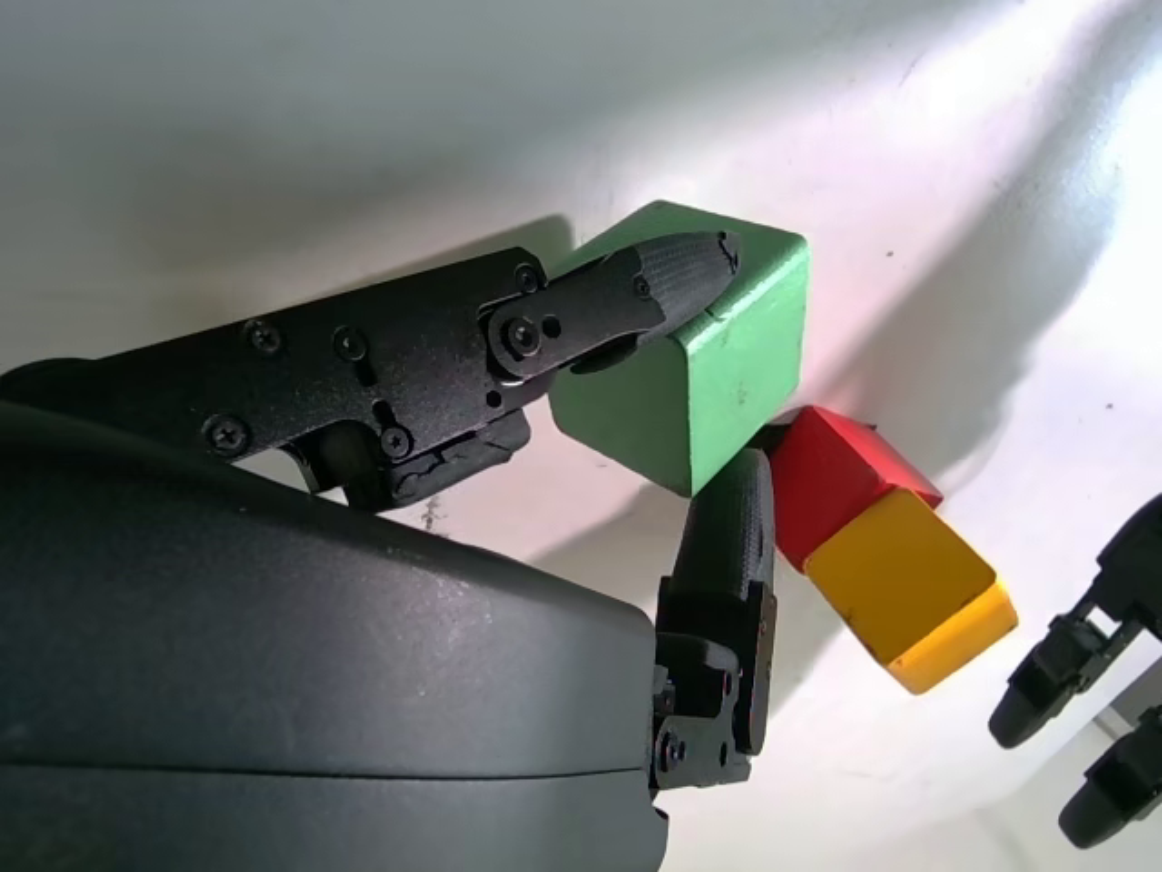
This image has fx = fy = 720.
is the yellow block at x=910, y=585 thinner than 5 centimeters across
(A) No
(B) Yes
(A) No
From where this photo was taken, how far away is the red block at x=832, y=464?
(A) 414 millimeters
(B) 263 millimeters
(B) 263 millimeters
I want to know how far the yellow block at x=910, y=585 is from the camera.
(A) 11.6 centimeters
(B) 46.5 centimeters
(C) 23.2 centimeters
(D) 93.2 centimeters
(C) 23.2 centimeters
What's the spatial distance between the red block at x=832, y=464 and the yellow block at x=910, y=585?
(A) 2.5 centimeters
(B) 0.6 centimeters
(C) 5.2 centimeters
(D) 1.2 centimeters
(C) 5.2 centimeters
